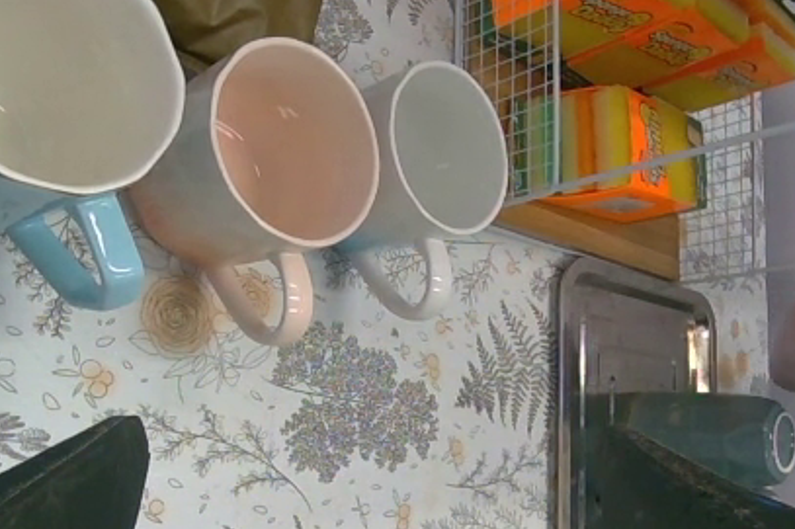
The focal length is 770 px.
Pulling the blue mug located at 32,94 toward the side edge of the photo it's closest to: left or right? Format: JSON
Answer:
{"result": "left"}
Which is horizontally closer to the image's left edge, the blue mug located at 32,94 or the pale mug located at 266,176? Format: JSON
Answer:
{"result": "the blue mug"}
Which is nearer to bumping into the top border of the picture: the blue mug located at 32,94 or the pale mug located at 266,176? Format: JSON
Answer:
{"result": "the blue mug"}
